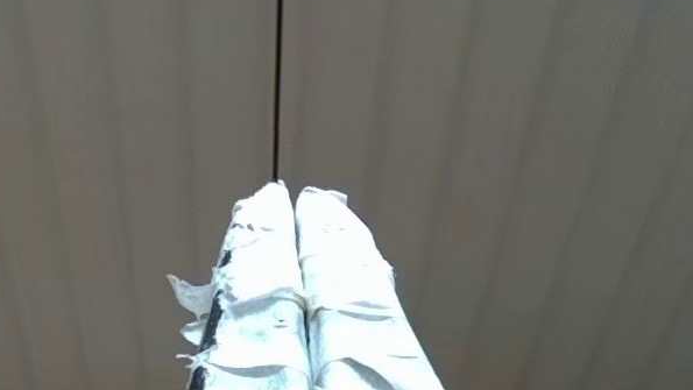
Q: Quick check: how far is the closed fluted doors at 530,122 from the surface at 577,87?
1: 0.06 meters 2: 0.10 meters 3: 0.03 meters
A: 3
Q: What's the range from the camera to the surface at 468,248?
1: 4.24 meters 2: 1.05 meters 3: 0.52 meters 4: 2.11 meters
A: 3
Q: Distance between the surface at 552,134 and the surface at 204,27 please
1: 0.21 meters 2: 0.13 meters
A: 1
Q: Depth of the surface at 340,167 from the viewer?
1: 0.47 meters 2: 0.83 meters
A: 1
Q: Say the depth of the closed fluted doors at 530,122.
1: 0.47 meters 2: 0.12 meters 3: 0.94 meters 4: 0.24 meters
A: 1
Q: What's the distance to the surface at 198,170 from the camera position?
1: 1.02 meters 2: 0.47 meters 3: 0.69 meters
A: 2
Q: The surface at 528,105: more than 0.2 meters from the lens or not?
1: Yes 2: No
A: 1
